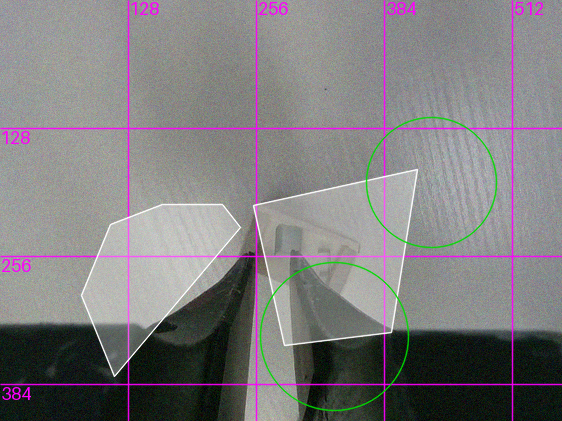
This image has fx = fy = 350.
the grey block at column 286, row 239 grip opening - 1.3 centimeters
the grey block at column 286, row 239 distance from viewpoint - 17.0 centimeters
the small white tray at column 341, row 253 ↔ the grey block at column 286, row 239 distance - 2.8 centimeters
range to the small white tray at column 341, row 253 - 16.9 centimeters
